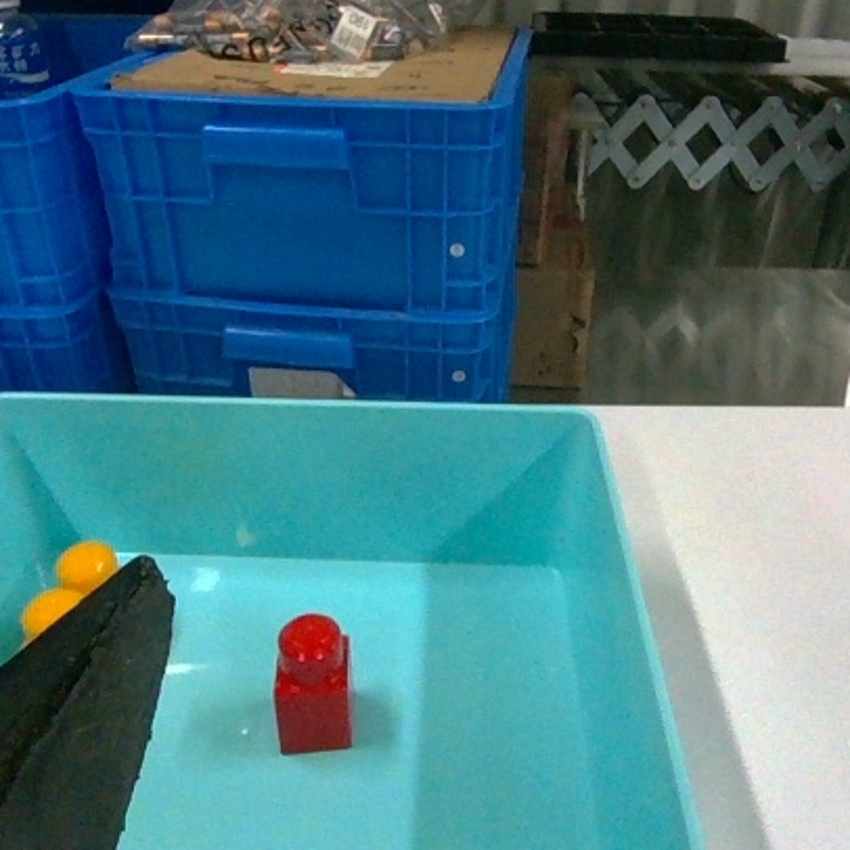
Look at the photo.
I'm curious how wide the red block is.
A: 4.8 cm
B: 3.0 cm
Answer:
B: 3.0 cm
Measure longest side of the red block.
A: 10.2 cm
B: 17.3 cm
C: 6.0 cm
Answer:
C: 6.0 cm
Distance between the red block at (312,698) and the blue box at (457,534) please
A: 13.3 cm
B: 49.7 cm
C: 25.7 cm
D: 6.9 cm
Answer:
A: 13.3 cm
Which would the camera see as farther away: the blue box at (457,534) or the red block?
A: the red block
B: the blue box
Answer:
B: the blue box
